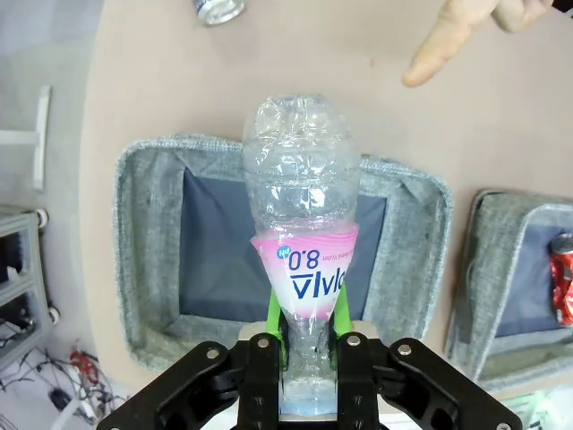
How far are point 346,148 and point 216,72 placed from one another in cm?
24.2

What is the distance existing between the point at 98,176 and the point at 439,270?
14.43 inches

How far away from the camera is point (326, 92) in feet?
1.01

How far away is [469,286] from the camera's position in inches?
11.92

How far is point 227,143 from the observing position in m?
0.23

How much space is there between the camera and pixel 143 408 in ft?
0.24

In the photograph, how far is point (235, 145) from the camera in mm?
235

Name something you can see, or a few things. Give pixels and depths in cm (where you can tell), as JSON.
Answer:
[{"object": "dark can", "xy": [217, 10]}, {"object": "pink label", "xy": [306, 269], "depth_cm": 11.4}]

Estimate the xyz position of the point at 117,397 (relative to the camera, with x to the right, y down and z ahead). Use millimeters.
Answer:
(-937, 960, 1389)

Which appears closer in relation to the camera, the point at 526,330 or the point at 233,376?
the point at 233,376

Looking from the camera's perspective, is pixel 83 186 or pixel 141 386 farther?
pixel 141 386

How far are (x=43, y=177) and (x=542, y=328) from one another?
5.840 ft

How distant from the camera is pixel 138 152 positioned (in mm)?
248

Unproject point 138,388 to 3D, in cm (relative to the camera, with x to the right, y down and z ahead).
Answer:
(-21.5, 23.7, 37.8)

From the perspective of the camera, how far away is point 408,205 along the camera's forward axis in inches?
12.26

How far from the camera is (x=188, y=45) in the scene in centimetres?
29.8

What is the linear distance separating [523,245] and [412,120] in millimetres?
209

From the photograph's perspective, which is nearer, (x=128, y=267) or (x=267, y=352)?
(x=267, y=352)
